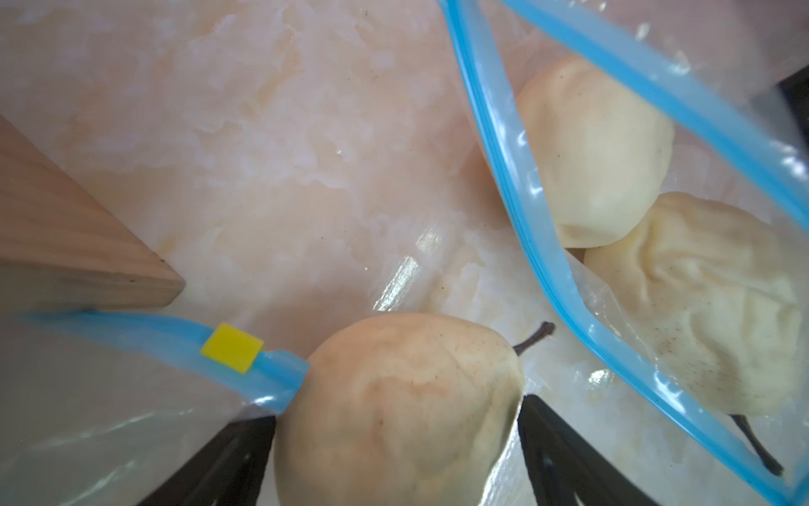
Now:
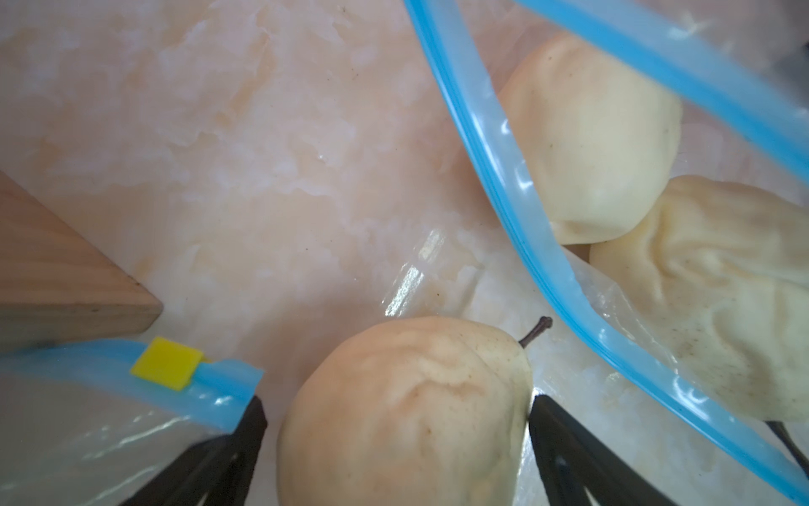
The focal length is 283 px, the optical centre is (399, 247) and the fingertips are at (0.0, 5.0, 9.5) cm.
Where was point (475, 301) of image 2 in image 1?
[476, 296]
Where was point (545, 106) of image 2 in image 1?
[555, 120]
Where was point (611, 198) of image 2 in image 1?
[608, 207]
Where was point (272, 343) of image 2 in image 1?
[286, 324]
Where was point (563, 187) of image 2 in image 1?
[566, 195]
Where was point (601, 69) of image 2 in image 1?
[607, 91]
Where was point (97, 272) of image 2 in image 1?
[128, 246]
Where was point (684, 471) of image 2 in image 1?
[657, 462]
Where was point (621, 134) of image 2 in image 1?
[621, 150]
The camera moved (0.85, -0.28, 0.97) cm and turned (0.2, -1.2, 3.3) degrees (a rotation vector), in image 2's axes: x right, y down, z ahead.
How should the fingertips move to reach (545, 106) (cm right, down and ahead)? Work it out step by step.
Same point in image 1: (555, 120)
Lens distortion: small
Corrected for the turn = (555, 120) rotated by (-0.2, 1.2, -3.3) degrees = (555, 111)
Disparity in x = 555 − 545 = 10 px
Pixels from centre = 555 − 399 = 156 px
Depth = (focal length × move right − pixels from centre × move ahead) ÷ disparity = (283 × 0.85 − 156 × 0.97) ÷ 10 = (240.55 − 151.32) ÷ 10 = 89.23 ÷ 10 = 8.9 cm
Right of the camera ≈ 4.6 cm
Down from the camera ≈ -4.2 cm
From the fingertips = (right, down, depth) − fingertips = (4.6, -4.2, 8.9) − (0.0, 5.0, 9.5) = (4.6, -9.2, -0.6) cm
If I closed now, would that point be between the fingertips? no
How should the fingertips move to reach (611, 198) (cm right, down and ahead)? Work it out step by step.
Same point in image 1: (608, 207)
Lens distortion: small
Corrected for the turn = (608, 207) rotated by (-0.2, 1.2, -3.3) degrees = (614, 195)
Disparity in x = 614 − 611 = 3 px, too small to triangulate
Estimated depth ≈ 9.9 cm
Right of the camera = (x − centre x) × depth ÷ focal length = (611 − 399) × 9.9 ÷ 283 = 7.4 cm
Down from the camera = (y − centre y) × depth ÷ focal length = (198 − 247) × 9.9 ÷ 283 = -1.7 cm
From the fingertips = (right, down, depth) − fingertips = (7.4, -1.7, 9.9) − (0.0, 5.0, 9.5) = (7.4, -6.7, 0.4) cm
If I closed now, would that point be between the fingertips? no
